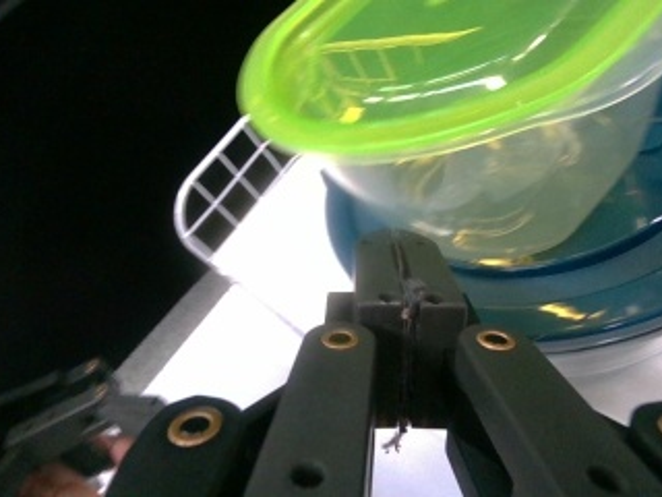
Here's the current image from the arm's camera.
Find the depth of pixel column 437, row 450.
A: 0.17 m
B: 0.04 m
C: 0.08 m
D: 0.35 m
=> D
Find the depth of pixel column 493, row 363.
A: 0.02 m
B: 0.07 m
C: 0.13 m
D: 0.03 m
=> B
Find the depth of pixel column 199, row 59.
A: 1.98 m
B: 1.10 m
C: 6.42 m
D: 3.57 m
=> B
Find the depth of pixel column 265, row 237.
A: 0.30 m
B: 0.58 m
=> A
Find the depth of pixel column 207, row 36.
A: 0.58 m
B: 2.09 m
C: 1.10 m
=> C
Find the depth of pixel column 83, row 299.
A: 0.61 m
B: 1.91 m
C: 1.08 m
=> C
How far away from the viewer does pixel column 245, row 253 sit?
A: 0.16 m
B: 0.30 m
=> B
